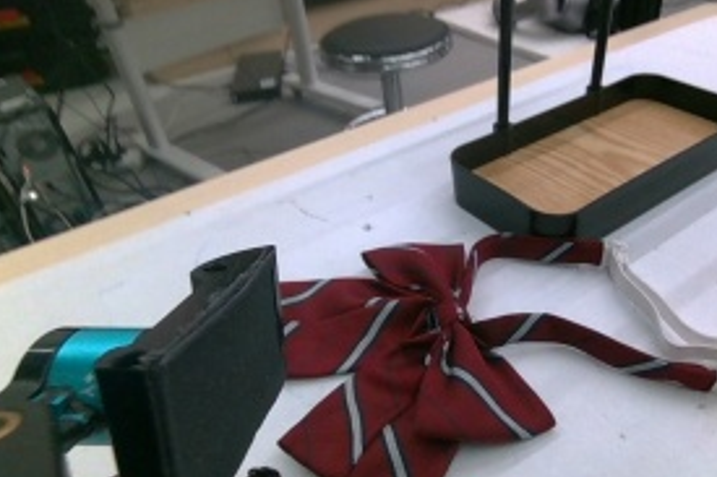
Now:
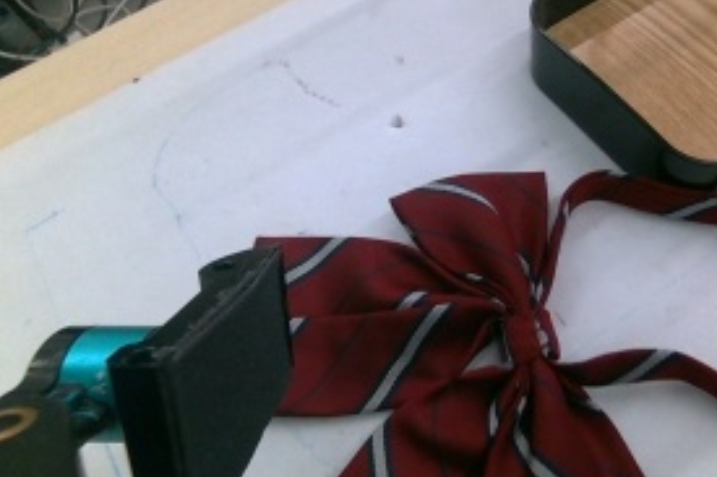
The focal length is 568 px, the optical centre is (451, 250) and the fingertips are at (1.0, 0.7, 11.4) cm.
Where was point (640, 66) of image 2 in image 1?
[521, 188]
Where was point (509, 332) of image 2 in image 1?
[438, 312]
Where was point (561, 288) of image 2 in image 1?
[477, 301]
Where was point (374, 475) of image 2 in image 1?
[346, 403]
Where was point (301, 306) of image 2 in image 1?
[294, 317]
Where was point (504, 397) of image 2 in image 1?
[434, 345]
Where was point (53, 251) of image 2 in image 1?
[119, 304]
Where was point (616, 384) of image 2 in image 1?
[512, 343]
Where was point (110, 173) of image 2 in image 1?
[167, 259]
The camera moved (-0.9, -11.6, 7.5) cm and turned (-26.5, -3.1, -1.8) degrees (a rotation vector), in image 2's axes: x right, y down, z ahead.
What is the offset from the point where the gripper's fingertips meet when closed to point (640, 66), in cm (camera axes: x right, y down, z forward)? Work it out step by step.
Match in image 1: (521, 188)
Lens distortion: small
Corrected for the turn = (521, 188) rotated by (26.5, 3.1, 1.8) degrees = (576, -114)
Shift in y = -114 - 66 = -180 px
Pixels from centre = -114 - 250 = -364 px
Depth = (focal length * move down - pixels from centre * move ahead) / shift = (568 * (-11.6) - (-364) * 7.5) / (-180) = (-6588.8 - (-2730)) / (-180) = -3858.8 / (-180) = 21.4 cm
Right of the camera = (x - centre x) * depth / focal length = (640 - 451) * 21.4 / 568 = 7.1 cm
Down from the camera = (y - centre y) * depth / focal length = (66 - 250) * 21.4 / 568 = -6.9 cm
From the fingertips = (right, down, depth) - fingertips = (7.1, -6.9, 21.4) - (1.0, 0.7, 11.4) = (6.1, -7.6, 10.0) cm
Would the fingertips close on that exact spot? no
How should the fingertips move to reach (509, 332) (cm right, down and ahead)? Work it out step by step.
Match in image 1: (438, 312)
Lens distortion: small
Corrected for the turn = (438, 312) rotated by (26.5, 3.1, 1.8) degrees = (472, 40)
Shift in y = 40 - 332 = -292 px
Pixels from centre = 40 - 250 = -210 px
Depth = (focal length * move down - pixels from centre * move ahead) / shift = (568 * (-11.6) - (-210) * 7.5) / (-292) = (-6588.8 - (-1575)) / (-292) = -5013.8 / (-292) = 17.2 cm
Right of the camera = (x - centre x) * depth / focal length = (509 - 451) * 17.2 / 568 = 1.8 cm
Down from the camera = (y - centre y) * depth / focal length = (332 - 250) * 17.2 / 568 = 2.5 cm
From the fingertips = (right, down, depth) - fingertips = (1.8, 2.5, 17.2) - (1.0, 0.7, 11.4) = (0.8, 1.8, 5.8) cm
Would the fingertips close on that exact spot? no
